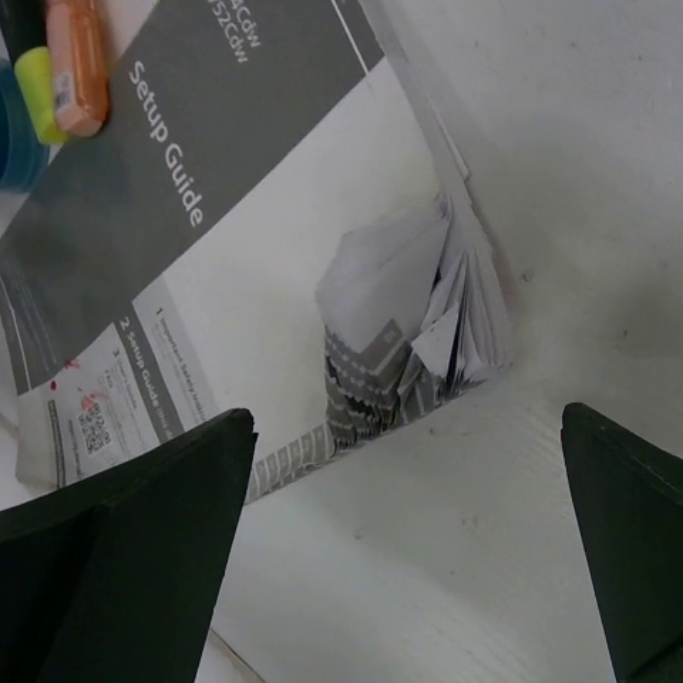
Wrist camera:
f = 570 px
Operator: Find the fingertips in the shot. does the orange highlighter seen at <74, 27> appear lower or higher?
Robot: higher
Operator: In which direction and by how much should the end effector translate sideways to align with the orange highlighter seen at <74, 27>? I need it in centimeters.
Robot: left 13.6
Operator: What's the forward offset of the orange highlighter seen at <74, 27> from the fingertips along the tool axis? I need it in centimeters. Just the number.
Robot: 16.2
